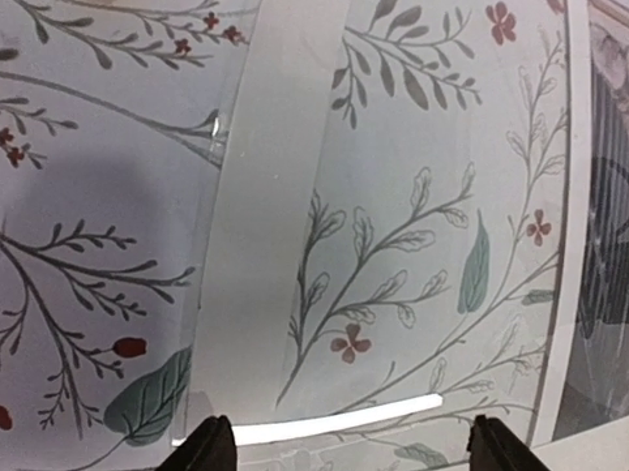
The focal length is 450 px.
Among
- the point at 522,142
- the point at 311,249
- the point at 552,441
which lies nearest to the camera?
the point at 311,249

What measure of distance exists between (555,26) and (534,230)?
8.6 centimetres

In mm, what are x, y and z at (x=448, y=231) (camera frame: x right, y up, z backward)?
(43, 1, -138)

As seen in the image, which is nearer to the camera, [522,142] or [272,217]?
[272,217]

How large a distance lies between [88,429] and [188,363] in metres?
0.035

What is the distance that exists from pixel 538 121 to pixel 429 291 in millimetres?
79

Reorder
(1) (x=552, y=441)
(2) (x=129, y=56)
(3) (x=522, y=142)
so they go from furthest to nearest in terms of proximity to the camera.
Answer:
(1) (x=552, y=441)
(3) (x=522, y=142)
(2) (x=129, y=56)

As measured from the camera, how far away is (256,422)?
120mm

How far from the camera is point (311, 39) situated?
11.4 centimetres

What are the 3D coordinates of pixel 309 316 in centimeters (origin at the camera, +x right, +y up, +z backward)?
(-0.1, -2.2, -12.2)

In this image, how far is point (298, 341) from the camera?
0.122 m

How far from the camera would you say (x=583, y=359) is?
177 mm

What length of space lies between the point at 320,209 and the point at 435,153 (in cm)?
4.2

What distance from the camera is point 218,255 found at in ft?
0.365

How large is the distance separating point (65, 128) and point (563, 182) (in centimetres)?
17.3

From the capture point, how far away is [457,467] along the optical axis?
0.503 ft

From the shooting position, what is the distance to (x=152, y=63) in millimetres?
99

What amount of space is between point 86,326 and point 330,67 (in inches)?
3.70

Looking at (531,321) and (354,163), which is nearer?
(354,163)

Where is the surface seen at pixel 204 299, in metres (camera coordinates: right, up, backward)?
(-0.028, -0.016, -0.111)

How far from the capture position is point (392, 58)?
0.124 meters

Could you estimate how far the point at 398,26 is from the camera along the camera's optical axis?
0.405ft

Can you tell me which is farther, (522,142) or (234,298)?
(522,142)
